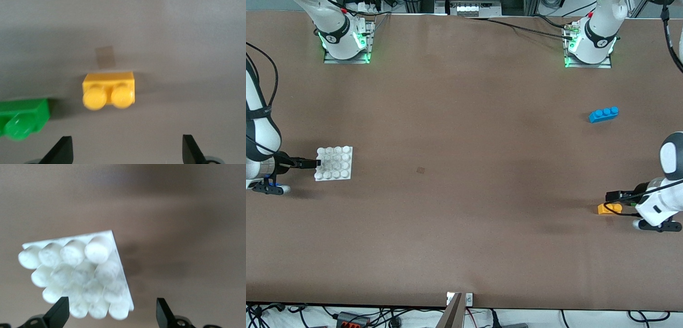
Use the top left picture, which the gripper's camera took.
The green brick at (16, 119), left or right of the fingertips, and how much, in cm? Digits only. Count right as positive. -13.8
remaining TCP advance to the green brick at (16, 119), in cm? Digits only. 5.5
